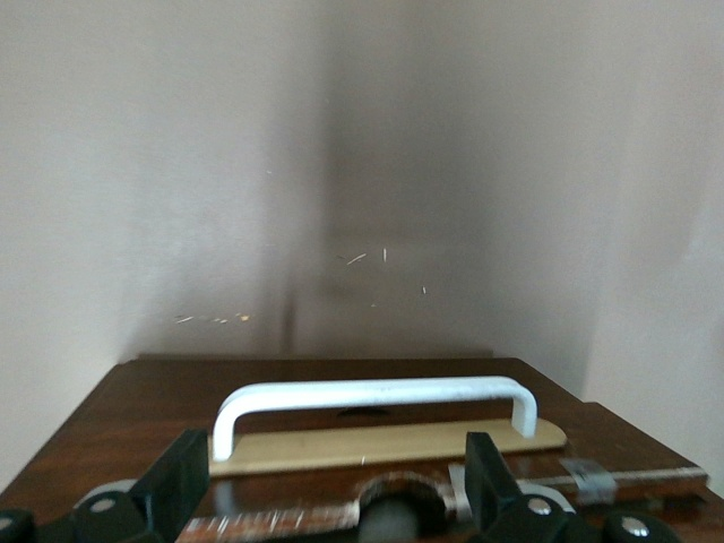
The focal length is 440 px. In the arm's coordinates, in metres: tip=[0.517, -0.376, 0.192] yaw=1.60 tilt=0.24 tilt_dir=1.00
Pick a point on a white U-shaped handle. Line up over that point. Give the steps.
White U-shaped handle: pixel (308, 395)
Going straight down, the gripper lands at: (324, 388)
Gap right in the image: about -0.007 m
Gap up in the image: about -0.003 m
Image right, in the arm's axes = (cos(yaw), sin(yaw)) = (cos(1.60), sin(1.60)) = (-0.029, 1.000)
Image up, in the arm's axes = (-sin(yaw), cos(yaw)) = (-1.000, -0.029)
Move = gap right * image right + gap up * image up = -0.007 * (-0.029, 1.000) + (-0.003) * (-1.000, -0.029) = (0.003, -0.007) m
Target = tip + move = (0.517, -0.376) + (0.003, -0.007) = (0.520, -0.383) m
Distance to move = sqrt(0.003^2 + (-0.007)^2) = 0.008 m
Lined up before the move (within 0.02 m)? 0.008 < 0.02, so yes
